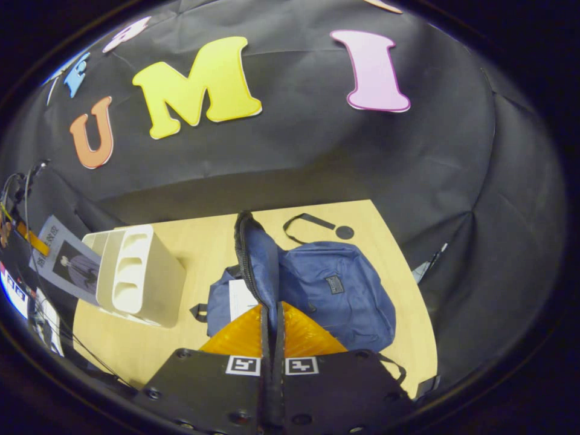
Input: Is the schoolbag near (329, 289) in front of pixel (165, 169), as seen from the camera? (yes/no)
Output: yes
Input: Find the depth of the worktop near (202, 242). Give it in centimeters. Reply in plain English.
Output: The worktop near (202, 242) lies at roughly 63.1cm from the camera.
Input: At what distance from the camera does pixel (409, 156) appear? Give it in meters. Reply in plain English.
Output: The distance from the camera to pixel (409, 156) is 0.555m.
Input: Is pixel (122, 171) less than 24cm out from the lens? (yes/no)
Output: no
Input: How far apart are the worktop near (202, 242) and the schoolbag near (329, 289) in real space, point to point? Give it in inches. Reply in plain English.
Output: The distance of the worktop near (202, 242) from the schoolbag near (329, 289) is about 17.9in.
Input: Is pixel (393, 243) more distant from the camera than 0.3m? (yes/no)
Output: yes
